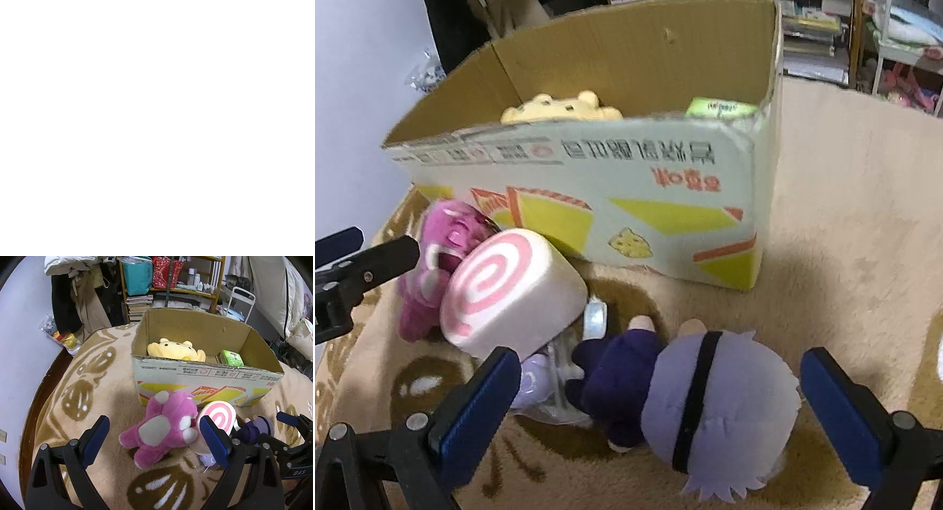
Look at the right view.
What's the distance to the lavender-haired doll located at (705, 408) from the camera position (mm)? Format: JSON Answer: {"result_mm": 111}
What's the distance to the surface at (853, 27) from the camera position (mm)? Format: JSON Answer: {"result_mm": 552}
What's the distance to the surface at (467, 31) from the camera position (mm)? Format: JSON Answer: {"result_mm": 706}
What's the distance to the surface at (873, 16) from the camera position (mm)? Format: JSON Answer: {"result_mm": 445}
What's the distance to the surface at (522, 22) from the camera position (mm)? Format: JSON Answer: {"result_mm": 776}
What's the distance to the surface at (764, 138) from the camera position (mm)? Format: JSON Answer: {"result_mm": 98}
